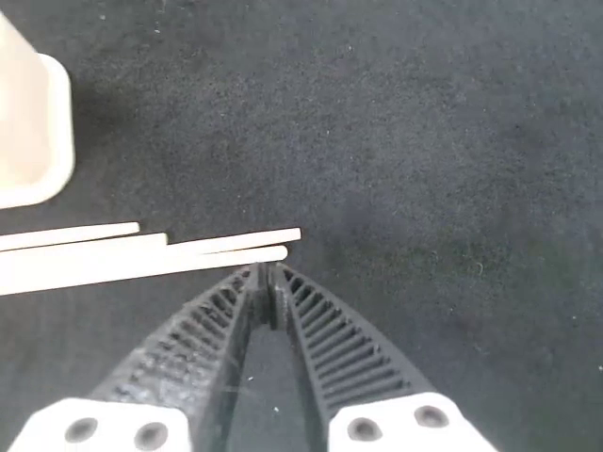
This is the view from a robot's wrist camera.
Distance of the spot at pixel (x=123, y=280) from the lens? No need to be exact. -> 18 centimeters
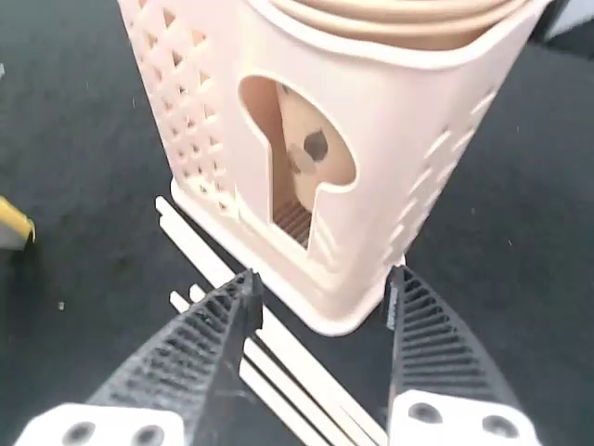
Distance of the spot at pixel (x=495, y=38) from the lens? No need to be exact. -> 10 centimeters
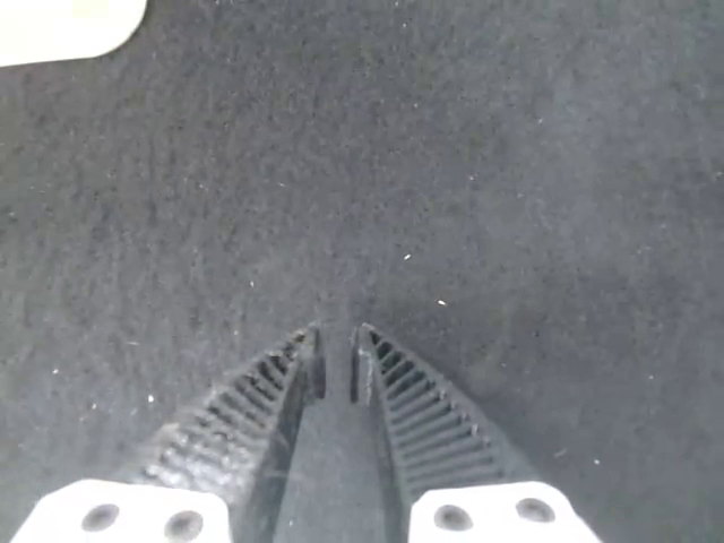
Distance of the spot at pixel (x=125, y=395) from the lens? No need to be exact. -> 14 centimeters
